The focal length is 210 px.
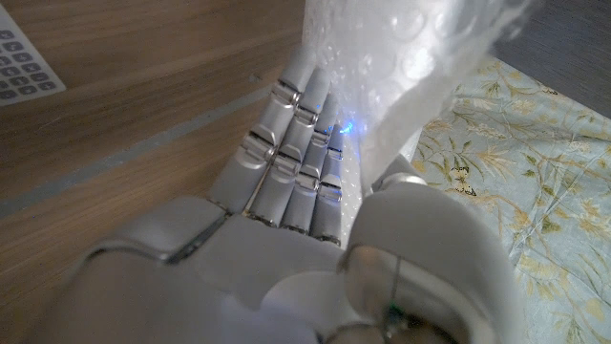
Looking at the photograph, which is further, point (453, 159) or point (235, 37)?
point (453, 159)

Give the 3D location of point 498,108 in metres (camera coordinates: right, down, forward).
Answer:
(0.678, -0.234, 0.759)

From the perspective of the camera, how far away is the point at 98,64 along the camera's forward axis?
202mm

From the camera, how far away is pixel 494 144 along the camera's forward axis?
2.005 ft

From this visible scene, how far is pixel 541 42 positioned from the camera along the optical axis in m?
1.351

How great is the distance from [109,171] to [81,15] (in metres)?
0.165

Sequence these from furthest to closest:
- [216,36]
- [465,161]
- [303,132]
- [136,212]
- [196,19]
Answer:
[465,161] > [136,212] > [216,36] > [196,19] > [303,132]

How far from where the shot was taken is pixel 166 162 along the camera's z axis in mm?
321

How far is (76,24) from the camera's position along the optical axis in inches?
6.98

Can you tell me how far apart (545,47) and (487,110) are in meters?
1.178

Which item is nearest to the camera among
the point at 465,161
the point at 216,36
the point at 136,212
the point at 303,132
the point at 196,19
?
the point at 303,132

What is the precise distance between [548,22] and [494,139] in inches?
62.63

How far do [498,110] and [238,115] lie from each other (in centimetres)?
89.0

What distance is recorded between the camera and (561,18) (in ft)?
4.700

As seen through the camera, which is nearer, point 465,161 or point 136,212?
point 136,212

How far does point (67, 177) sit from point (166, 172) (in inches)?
4.07

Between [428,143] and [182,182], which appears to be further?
[428,143]

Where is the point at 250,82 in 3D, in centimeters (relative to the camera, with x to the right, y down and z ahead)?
(-9.1, -13.9, 32.9)

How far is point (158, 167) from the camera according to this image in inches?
12.43

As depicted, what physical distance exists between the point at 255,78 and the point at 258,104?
0.045 m

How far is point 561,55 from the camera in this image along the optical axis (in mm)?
1303

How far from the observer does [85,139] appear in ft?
0.763

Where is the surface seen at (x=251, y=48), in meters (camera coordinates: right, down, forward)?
(-0.080, -0.167, 0.293)
